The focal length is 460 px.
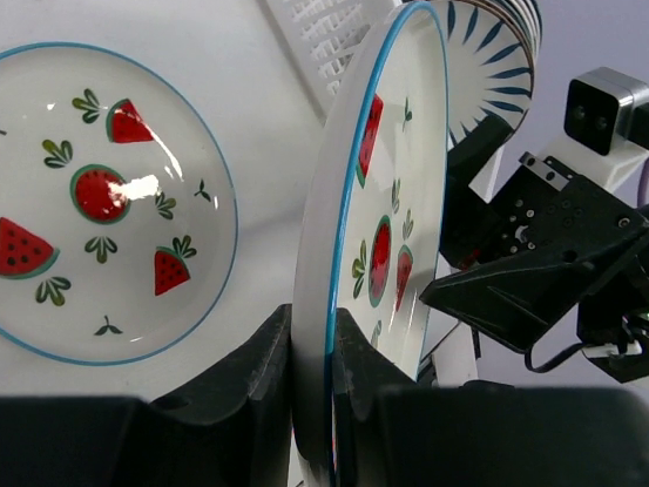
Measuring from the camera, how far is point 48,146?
28.2 centimetres

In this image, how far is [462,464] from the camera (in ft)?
0.10

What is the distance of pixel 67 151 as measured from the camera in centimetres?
29.1

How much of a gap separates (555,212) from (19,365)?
328mm

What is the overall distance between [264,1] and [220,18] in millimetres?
73

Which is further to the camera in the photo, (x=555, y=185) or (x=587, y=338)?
(x=587, y=338)

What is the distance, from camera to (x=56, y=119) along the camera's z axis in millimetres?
288

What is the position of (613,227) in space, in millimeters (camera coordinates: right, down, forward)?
(157, -9, 245)

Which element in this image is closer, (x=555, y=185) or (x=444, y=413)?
(x=444, y=413)

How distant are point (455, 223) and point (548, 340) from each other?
57.6cm

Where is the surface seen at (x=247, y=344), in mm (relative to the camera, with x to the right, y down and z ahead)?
(-18, 23, 106)

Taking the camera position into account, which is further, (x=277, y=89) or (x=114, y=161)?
(x=277, y=89)

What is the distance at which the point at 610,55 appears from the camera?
26.72 inches

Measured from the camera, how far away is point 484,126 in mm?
323

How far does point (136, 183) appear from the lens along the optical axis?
0.33 metres

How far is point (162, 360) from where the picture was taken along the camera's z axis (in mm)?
333

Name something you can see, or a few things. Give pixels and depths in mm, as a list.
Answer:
- watermelon plate [384,208]: 224 mm

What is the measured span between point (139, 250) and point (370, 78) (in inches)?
9.65
